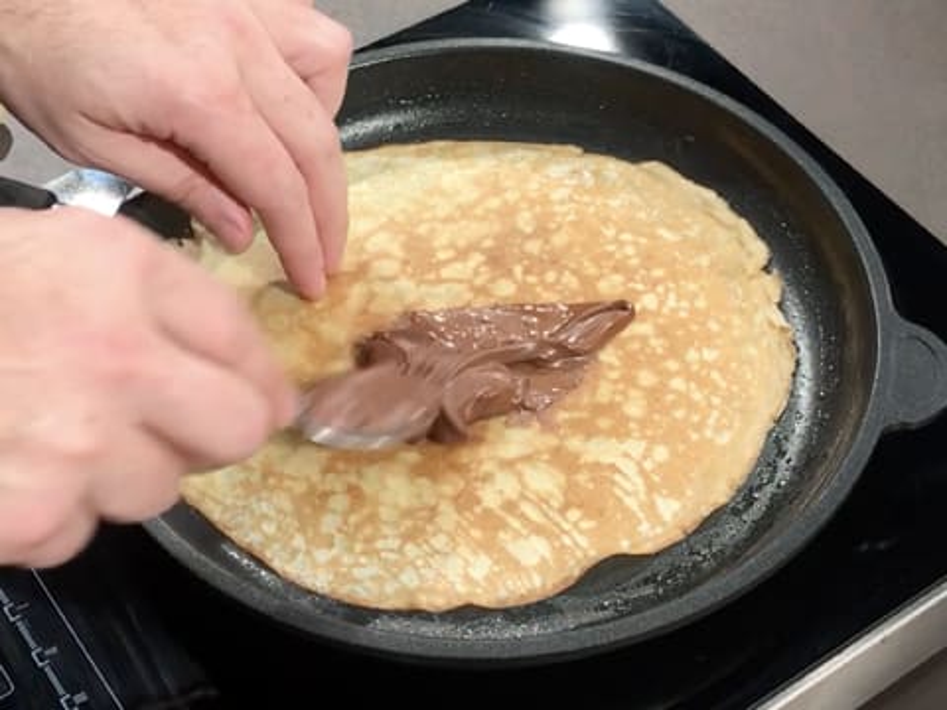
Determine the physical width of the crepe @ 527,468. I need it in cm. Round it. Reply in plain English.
The span of the crepe @ 527,468 from edge to edge is 24cm.
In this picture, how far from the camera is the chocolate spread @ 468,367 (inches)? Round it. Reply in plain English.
Relative to the camera, the chocolate spread @ 468,367 sits at a depth of 29in.
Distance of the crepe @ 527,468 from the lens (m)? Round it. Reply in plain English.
From where the picture was taken, the crepe @ 527,468 is about 0.74m away.
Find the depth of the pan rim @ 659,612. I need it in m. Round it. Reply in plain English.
The camera is separated from the pan rim @ 659,612 by 0.67m.
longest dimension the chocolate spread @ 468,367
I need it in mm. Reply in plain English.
In the real world, the longest dimension of the chocolate spread @ 468,367 is about 128mm.
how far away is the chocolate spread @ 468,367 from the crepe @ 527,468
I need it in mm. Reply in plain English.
The real-world distance between the crepe @ 527,468 and the chocolate spread @ 468,367 is approximately 45mm.
